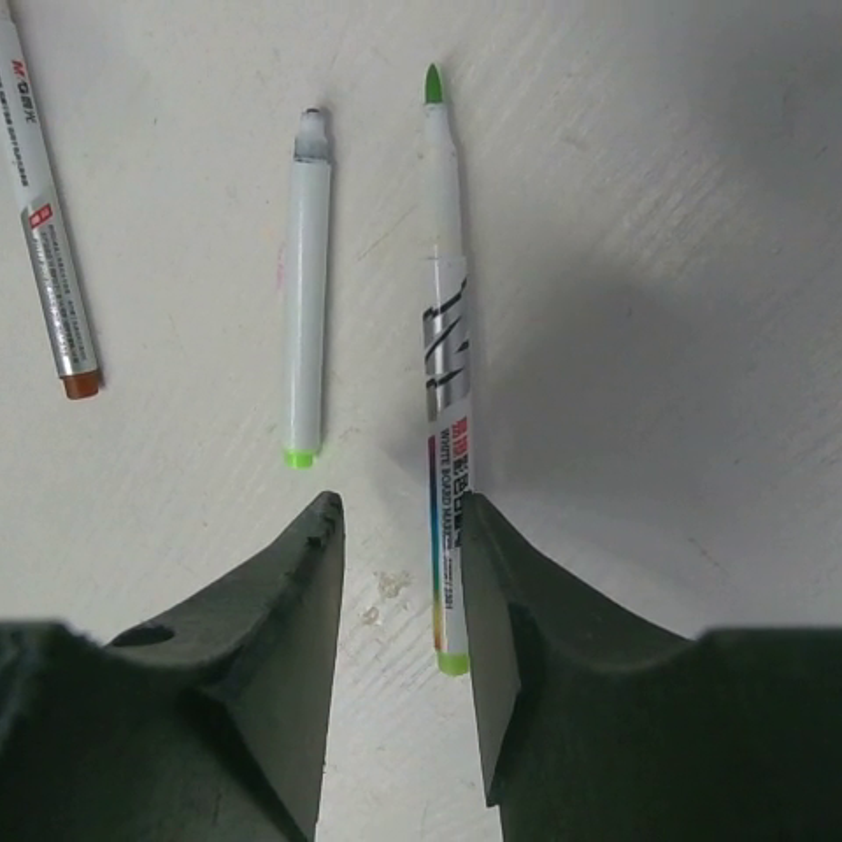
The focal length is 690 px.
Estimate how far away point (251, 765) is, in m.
0.063
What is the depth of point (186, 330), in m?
0.183
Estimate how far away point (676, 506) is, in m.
0.139
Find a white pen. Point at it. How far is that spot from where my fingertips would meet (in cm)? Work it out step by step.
Where the fingertips would meet: at (403, 507), depth ≈ 14.9 cm
White pen: at (311, 171), depth ≈ 14.5 cm
Ahead = object depth - fingertip depth = 14.5 - 14.9 = -0.4 cm
Right of the fingertips ≈ -2.0 cm
Down from the fingertips ≈ -7.2 cm
Total distance = √(ahead² + right² + down²) = √((-0.4)² + (-2.0)² + (-7.2)²) = 7.5 cm
